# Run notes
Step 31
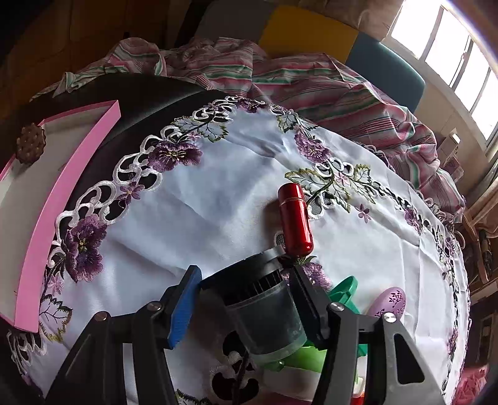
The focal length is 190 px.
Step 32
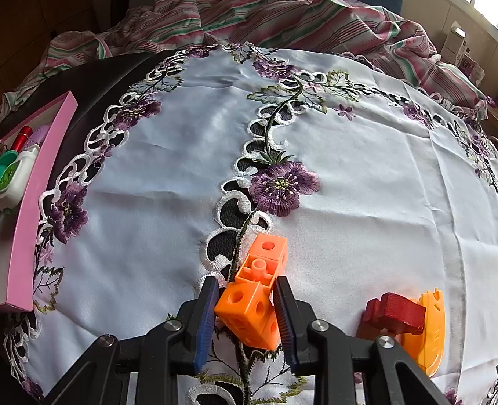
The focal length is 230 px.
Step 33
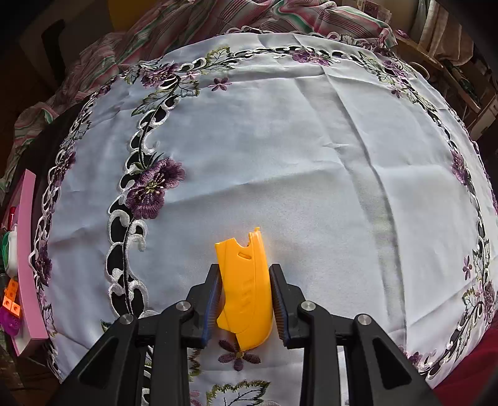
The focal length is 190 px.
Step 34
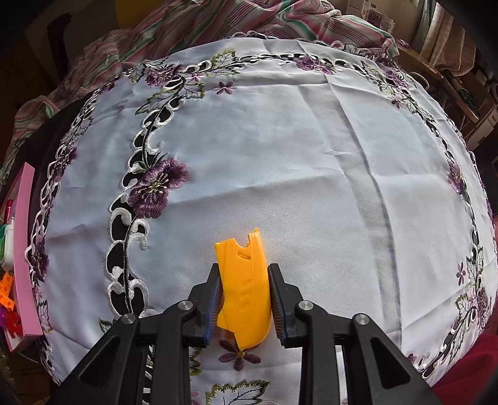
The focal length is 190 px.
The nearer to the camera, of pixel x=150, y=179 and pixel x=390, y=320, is pixel x=390, y=320.
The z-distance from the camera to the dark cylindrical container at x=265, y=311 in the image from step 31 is 95 mm.
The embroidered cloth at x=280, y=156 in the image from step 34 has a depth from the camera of 157 mm.
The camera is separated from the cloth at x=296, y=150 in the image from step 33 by 151 mm.
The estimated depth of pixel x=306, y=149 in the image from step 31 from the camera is 262 mm.
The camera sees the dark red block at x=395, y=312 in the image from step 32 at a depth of 99 mm.
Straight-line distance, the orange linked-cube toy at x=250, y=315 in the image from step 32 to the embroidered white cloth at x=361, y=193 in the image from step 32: 144 mm.
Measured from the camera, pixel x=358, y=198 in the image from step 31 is 233 mm away.
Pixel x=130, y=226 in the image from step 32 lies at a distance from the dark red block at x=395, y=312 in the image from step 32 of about 190 mm.
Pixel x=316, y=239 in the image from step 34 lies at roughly 132 mm from the camera.
